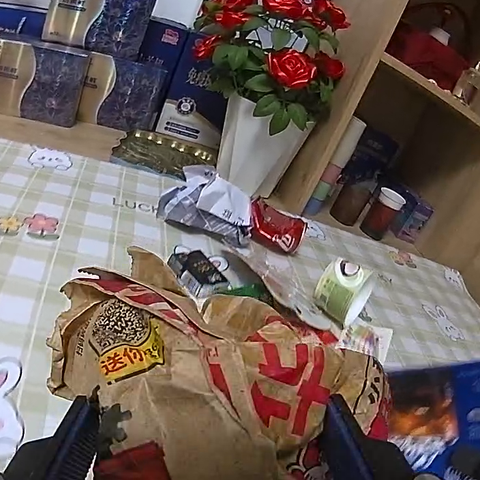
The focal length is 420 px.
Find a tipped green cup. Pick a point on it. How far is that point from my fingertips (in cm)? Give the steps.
Where the fingertips would meet: at (205, 401), depth ≈ 13.1 cm
Tipped green cup: at (343, 285), depth ≈ 49.8 cm
Forward = object depth - fingertip depth = 49.8 - 13.1 = 36.7 cm
Right of the fingertips ≈ 16.8 cm
Down from the fingertips ≈ -4.3 cm
Straight-line distance = sqrt(forward^2 + right^2 + down^2) = sqrt(36.7^2 + 16.8^2 + (-4.3)^2) = 40.6 cm
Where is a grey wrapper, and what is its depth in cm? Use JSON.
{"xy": [210, 206], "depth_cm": 54.9}
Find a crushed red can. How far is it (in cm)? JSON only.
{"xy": [278, 230], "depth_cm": 61.1}
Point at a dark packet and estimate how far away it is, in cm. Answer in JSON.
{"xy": [200, 268], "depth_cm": 49.4}
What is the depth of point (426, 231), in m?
0.983
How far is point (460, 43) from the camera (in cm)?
83.8
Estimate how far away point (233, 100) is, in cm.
73.2
